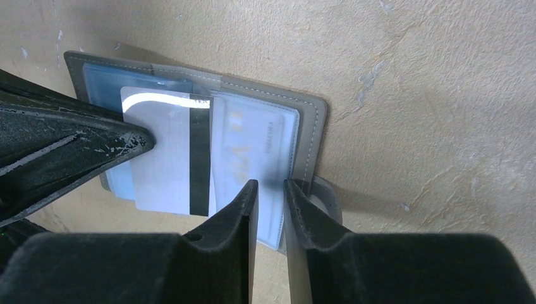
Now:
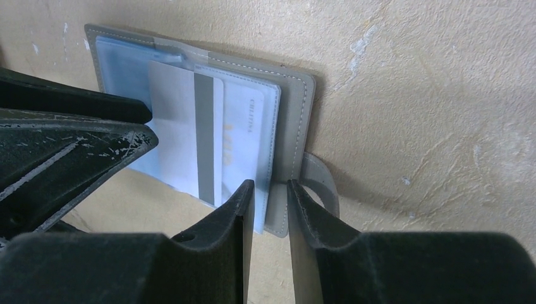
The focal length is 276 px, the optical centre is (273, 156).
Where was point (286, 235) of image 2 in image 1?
[283, 253]
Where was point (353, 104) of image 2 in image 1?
[358, 133]
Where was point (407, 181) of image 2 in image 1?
[407, 207]
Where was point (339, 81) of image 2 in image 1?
[345, 110]
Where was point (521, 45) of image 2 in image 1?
[520, 91]
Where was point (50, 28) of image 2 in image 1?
[42, 34]
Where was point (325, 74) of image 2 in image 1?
[332, 102]
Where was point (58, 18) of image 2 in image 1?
[52, 25]
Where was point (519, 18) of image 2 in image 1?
[519, 66]
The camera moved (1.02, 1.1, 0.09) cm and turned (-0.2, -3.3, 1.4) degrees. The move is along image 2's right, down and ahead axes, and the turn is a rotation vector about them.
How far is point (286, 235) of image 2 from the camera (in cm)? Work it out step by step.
Match in image 1: (283, 253)
Lens distortion: small
Without the rotation = (283, 253) rotated by (0.2, 3.3, -1.4) degrees = (301, 252)
Shift in y = 252 - 235 = 17 px
Pixels from centre = 252 - 156 = 96 px
Depth = (focal length · move down - pixels from centre · move ahead) / shift = (276 · 1.1 - 96 · 0.09) / 17 = (303.6 - 8.64) / 17 = 294.96 / 17 = 17.4 cm
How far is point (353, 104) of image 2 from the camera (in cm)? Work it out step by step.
Match in image 1: (358, 133)
Lens distortion: small
Without the rotation = (358, 133) rotated by (0.2, 3.3, -1.4) degrees = (375, 129)
Shift in y = 129 - 104 = 25 px
Pixels from centre = 129 - 156 = -27 px
Depth = (focal length · move down - pixels from centre · move ahead) / shift = (276 · 1.1 - (-27) · 0.09) / 25 = (303.6 - (-2.43)) / 25 = 306.03 / 25 = 12.2 cm
